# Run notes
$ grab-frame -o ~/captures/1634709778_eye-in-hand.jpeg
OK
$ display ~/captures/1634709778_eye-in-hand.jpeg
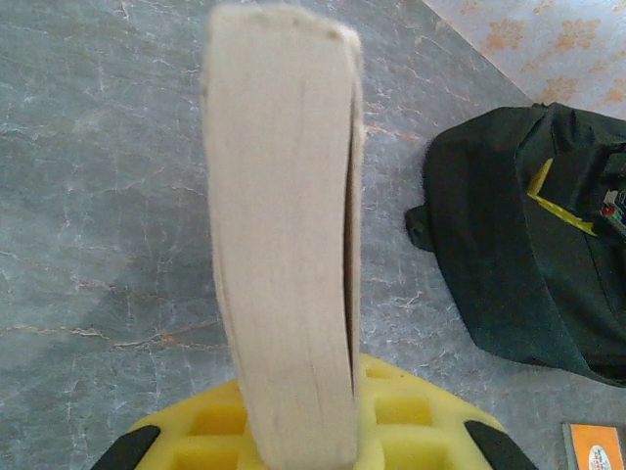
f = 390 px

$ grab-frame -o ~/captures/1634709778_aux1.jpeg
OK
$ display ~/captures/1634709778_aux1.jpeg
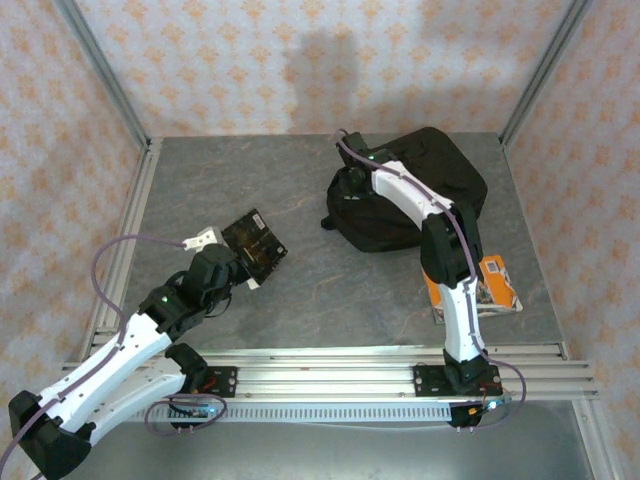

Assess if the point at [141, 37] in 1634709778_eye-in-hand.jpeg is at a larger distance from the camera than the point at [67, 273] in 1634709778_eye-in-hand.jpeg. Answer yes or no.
Yes
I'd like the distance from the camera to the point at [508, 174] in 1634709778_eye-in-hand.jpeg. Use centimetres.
32.4 cm
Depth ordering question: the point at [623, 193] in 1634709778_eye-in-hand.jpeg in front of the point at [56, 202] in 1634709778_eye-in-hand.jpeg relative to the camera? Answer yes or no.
No
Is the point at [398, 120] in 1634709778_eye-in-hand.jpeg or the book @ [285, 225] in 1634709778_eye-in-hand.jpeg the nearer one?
The book @ [285, 225] in 1634709778_eye-in-hand.jpeg
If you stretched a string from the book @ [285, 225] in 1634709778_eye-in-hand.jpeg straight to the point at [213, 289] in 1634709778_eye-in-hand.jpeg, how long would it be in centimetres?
22.2 cm
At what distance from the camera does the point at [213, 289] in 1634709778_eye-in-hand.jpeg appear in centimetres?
25.7 cm
